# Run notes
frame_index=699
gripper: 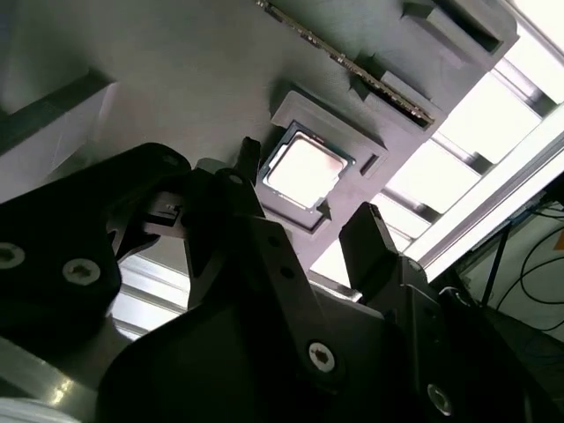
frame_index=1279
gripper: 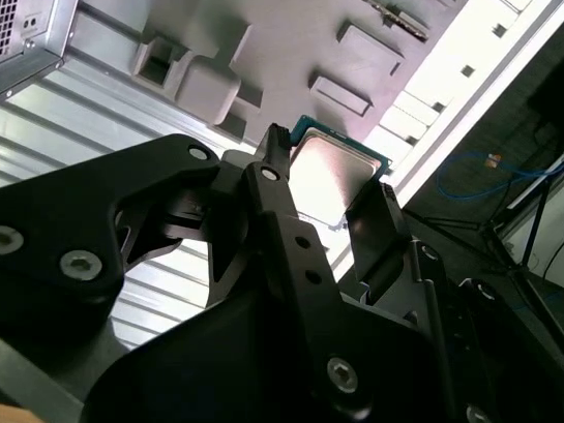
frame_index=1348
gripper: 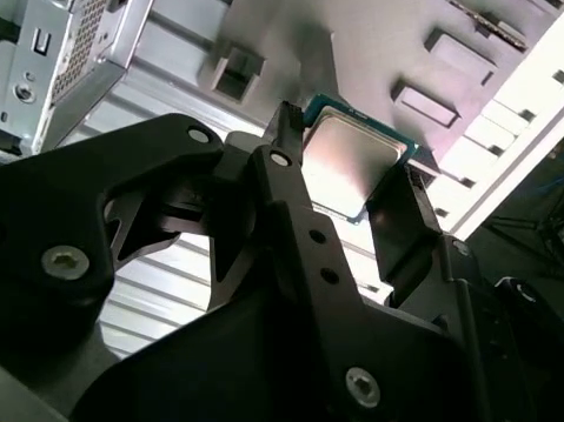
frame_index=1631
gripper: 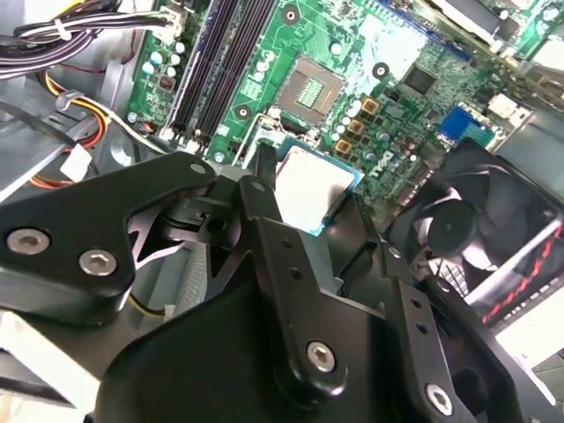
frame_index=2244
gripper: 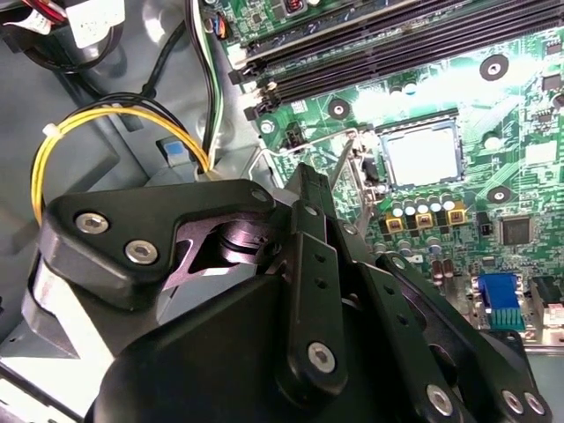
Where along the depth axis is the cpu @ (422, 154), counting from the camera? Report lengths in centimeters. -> 19.1 centimeters
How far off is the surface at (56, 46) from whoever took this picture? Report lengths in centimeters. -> 21.3 centimeters
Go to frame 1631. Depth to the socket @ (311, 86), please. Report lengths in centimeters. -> 25.5 centimeters
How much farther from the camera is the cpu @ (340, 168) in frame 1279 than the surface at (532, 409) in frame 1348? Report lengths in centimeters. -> 7.1 centimeters
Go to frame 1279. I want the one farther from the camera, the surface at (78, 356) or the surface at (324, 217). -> the surface at (324, 217)
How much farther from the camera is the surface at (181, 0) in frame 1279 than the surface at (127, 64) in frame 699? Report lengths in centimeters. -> 16.8 centimeters
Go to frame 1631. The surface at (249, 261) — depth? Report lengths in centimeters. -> 8.9 centimeters
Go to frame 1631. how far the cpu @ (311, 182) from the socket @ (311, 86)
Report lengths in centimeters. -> 13.4 centimeters
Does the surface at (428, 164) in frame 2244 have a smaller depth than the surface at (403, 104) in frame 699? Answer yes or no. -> no
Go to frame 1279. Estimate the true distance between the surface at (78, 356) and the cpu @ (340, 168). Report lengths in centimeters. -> 10.4 centimeters
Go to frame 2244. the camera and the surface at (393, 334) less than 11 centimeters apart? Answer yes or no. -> yes
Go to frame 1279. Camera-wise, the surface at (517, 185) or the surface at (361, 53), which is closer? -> the surface at (361, 53)
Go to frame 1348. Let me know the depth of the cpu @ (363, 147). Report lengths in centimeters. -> 14.8 centimeters
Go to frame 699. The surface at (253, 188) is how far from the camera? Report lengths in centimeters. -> 11.3 centimeters
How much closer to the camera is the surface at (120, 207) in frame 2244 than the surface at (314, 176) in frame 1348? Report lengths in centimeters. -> 7.4 centimeters
